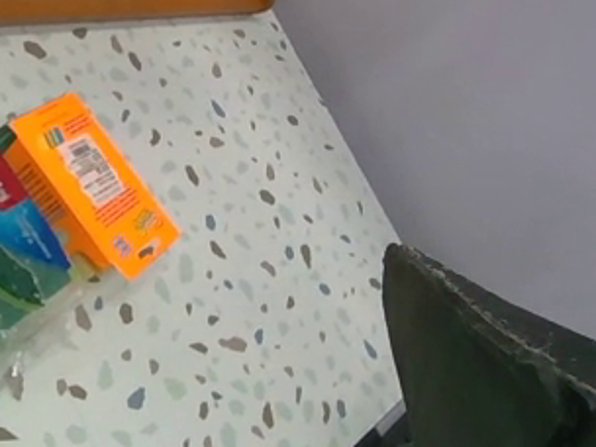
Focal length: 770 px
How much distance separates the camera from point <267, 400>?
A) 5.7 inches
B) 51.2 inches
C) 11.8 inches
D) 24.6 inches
D

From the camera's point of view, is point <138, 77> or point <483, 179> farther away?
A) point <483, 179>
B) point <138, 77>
A

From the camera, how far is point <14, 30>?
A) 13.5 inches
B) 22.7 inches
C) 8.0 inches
B

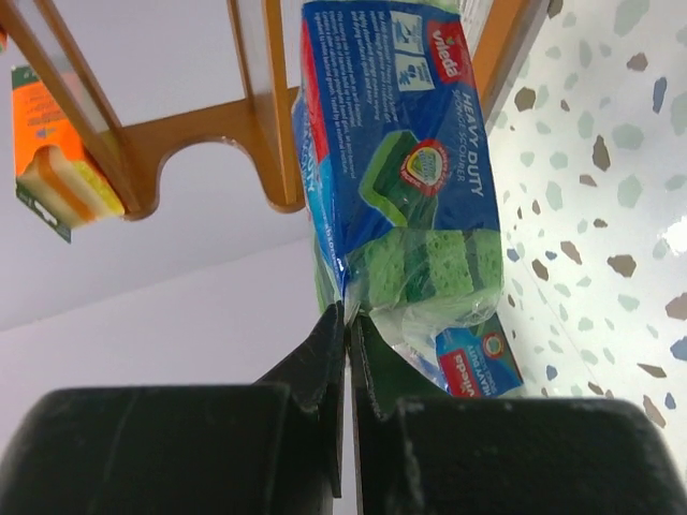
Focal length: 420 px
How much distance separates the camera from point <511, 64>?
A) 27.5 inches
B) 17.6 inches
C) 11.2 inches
C

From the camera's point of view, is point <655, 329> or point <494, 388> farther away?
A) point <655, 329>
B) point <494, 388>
B

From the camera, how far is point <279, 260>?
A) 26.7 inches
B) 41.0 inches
B

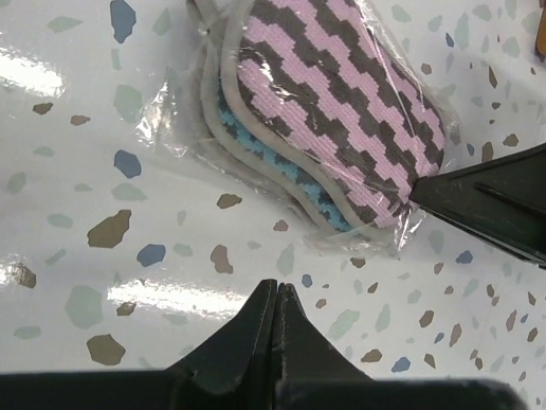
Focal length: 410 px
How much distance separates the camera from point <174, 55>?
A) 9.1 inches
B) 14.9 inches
A

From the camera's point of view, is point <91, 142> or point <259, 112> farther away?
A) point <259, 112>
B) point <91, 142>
B

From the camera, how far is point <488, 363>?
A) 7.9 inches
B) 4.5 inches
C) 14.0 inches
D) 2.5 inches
C

